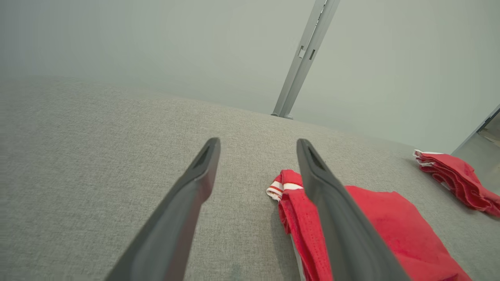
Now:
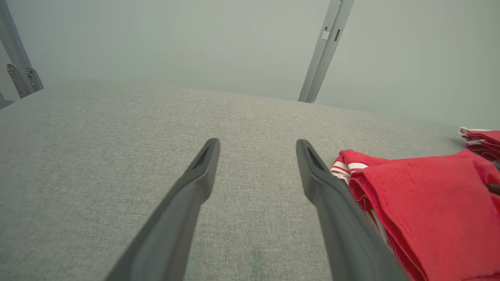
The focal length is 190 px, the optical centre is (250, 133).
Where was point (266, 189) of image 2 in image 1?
[225, 206]
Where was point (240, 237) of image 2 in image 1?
[191, 257]
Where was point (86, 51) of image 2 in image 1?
[53, 43]
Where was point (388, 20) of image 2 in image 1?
[358, 45]
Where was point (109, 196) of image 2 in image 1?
[53, 209]
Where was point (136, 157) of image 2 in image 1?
[90, 166]
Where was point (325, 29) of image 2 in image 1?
[302, 47]
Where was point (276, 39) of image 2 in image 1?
[254, 52]
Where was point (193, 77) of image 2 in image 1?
[168, 81]
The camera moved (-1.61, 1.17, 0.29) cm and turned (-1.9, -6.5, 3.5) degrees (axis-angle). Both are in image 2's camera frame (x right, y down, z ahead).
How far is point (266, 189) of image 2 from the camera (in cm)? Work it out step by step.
Match in image 1: (225, 206)
Lens distortion: small
Without the rotation = (225, 206) rotated by (1.9, 6.5, -3.5) degrees = (251, 199)
Shift in x = 251 − 266 = -15 px
Pixels from centre = 251 − 250 = 1 px
Depth = (focal length × move right − pixels from centre × move ahead) / shift = (190 × (-1.61) − 1 × 0.29) / (-15) = (-305.9 − 0.29) / (-15) = -306.19 / (-15) = 20.4 cm
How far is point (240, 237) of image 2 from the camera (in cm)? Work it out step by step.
Match in image 1: (191, 257)
Lens distortion: small
Without the rotation = (191, 257) rotated by (1.9, 6.5, -3.5) degrees = (222, 248)
Shift in x = 222 − 240 = -18 px
Pixels from centre = 222 − 250 = -28 px
Depth = (focal length × move right − pixels from centre × move ahead) / shift = (190 × (-1.61) − (-28) × 0.29) / (-18) = (-305.9 − (-8.12)) / (-18) = -297.78 / (-18) = 16.5 cm
